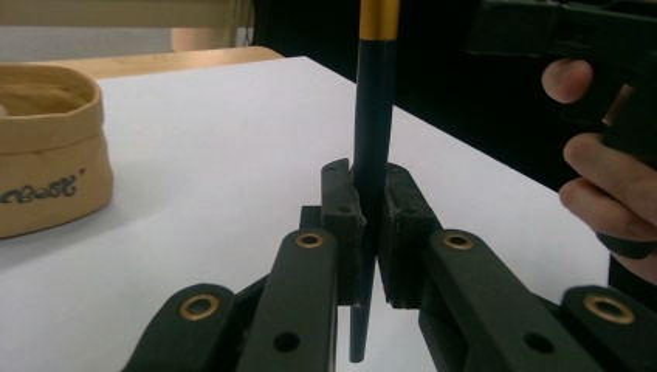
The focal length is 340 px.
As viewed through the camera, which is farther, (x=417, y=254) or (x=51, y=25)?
(x=51, y=25)

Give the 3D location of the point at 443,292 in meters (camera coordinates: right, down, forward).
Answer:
(0.023, 0.021, 0.067)

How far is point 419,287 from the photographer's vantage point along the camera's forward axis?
0.085m

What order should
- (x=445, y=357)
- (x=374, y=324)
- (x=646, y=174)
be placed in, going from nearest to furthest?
(x=445, y=357), (x=646, y=174), (x=374, y=324)

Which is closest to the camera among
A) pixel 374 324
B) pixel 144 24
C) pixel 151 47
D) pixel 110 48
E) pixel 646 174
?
pixel 646 174

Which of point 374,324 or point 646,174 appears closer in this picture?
point 646,174

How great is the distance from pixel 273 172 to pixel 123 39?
2.323 metres

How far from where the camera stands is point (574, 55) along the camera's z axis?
0.518ft

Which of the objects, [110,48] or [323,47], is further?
[110,48]

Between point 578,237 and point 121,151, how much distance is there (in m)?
0.445

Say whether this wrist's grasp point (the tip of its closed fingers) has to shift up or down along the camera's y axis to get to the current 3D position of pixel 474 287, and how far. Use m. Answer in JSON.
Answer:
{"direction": "down", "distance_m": 0.016}

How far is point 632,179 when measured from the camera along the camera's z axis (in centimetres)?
15.1

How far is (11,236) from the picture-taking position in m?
0.190

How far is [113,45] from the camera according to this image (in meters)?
1.984

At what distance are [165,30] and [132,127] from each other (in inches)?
95.67

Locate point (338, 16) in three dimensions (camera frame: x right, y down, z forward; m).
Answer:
(0.036, -0.590, 1.164)

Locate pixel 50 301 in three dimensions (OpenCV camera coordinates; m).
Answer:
(-0.144, 0.060, 0.173)

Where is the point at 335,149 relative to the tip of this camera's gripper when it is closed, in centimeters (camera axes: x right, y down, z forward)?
(-0.2, -4.1, 25.3)

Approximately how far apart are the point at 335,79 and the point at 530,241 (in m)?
0.351

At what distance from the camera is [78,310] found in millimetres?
173

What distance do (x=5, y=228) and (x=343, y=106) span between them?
36.1cm

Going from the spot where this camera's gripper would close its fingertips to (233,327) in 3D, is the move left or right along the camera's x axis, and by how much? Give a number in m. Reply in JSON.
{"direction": "left", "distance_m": 0.027}

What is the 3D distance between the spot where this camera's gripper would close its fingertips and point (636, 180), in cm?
13.5

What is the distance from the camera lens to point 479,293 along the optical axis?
2.33 inches

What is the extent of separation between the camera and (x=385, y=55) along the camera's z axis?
0.264 ft

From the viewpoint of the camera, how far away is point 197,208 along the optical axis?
0.816 ft

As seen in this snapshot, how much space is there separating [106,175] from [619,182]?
0.936 ft
